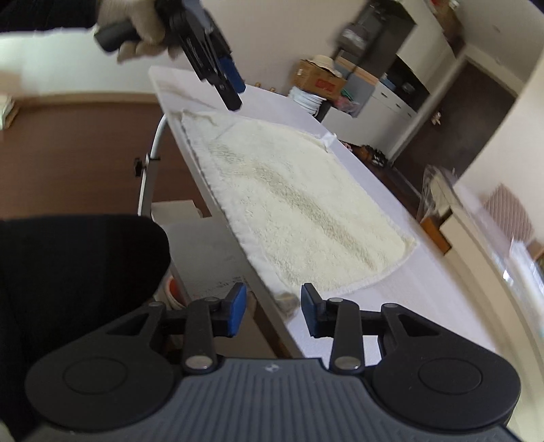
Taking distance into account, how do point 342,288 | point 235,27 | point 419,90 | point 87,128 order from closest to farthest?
point 342,288 < point 87,128 < point 235,27 < point 419,90

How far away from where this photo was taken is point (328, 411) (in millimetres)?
42

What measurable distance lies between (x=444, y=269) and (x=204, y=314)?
0.441 meters

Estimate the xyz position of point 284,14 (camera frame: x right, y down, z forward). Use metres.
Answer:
(0.082, -1.666, 1.417)

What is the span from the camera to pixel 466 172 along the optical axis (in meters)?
1.403

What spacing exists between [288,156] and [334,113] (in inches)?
82.78

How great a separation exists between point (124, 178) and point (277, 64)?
157.3 centimetres

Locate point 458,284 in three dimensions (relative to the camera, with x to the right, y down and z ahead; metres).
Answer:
(0.340, 0.099, 0.365)

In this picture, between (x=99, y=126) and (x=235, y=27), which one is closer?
(x=99, y=126)

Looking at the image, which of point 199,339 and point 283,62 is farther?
point 283,62

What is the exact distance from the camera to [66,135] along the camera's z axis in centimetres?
99.7

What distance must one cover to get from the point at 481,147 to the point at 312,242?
3.354 meters

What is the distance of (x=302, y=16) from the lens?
148.0cm

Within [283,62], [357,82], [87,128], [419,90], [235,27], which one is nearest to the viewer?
[87,128]

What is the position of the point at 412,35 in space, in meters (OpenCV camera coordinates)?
(1.338, -1.885, 1.599)

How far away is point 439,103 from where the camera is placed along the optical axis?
2.554m

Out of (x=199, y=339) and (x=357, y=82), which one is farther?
(x=357, y=82)

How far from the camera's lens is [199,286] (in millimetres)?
503

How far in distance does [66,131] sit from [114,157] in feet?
1.455

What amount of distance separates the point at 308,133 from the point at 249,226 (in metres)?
0.321

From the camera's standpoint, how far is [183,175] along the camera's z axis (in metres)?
1.212

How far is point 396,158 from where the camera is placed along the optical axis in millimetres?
3184

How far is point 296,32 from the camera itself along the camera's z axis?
1602 mm
